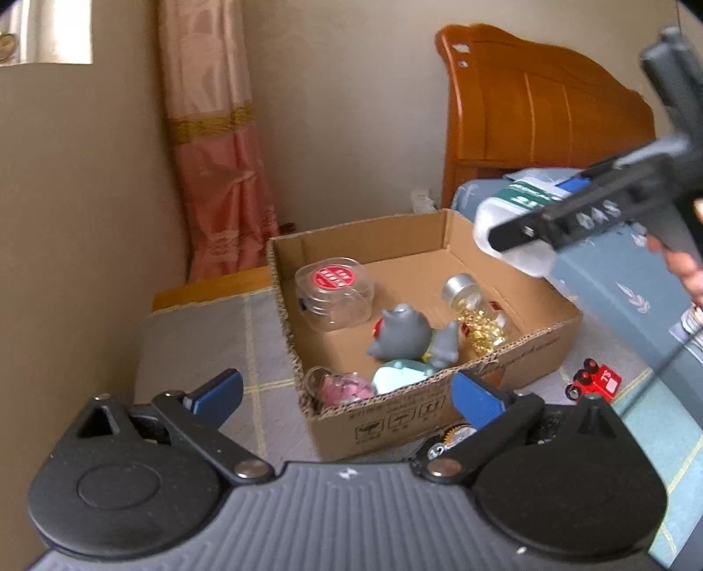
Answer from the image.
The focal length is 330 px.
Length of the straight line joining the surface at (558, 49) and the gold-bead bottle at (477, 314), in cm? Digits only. 143.6
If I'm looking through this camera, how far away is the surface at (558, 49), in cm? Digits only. 87.2
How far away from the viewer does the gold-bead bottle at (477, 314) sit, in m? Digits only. 0.286
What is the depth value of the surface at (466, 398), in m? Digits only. 0.115
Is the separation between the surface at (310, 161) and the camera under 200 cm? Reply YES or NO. YES
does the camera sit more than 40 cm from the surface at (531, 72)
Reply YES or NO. YES
